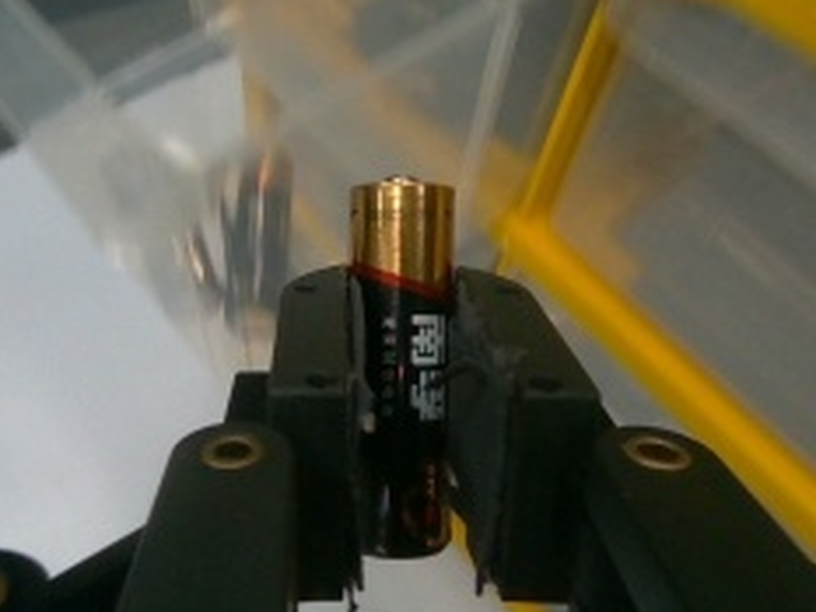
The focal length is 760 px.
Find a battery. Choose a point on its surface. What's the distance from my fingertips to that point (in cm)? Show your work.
Where the fingertips would meet: pixel (384, 337), depth ≈ 11.2 cm
Battery: pixel (400, 271), depth ≈ 9.1 cm
Ahead = object depth - fingertip depth = 9.1 - 11.2 = -2.1 cm
Right of the fingertips ≈ 0.0 cm
Down from the fingertips ≈ -0.9 cm
Straight-line distance = √(ahead² + right² + down²) = √((-2.1)² + 0.0² + (-0.9)²) = 2.3 cm
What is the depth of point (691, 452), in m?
0.070
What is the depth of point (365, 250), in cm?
9.3
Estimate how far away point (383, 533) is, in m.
0.093
